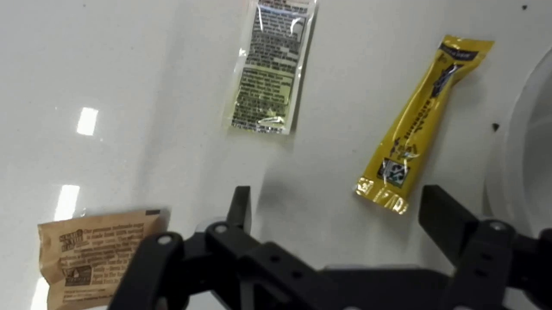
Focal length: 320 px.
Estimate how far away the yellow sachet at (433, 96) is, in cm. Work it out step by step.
Physical size: about 10.4 cm
Opposite edges: (377, 204), (464, 38)
Size in the image = sqrt((464 - 377)^2 + (204 - 38)^2) = 187 px
Distance = focal length * physical size / size in the image = 320 * 10.4 / 187 = 17.8 cm
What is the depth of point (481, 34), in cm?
18.4
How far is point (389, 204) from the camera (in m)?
0.17
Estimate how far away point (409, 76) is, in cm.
18.0
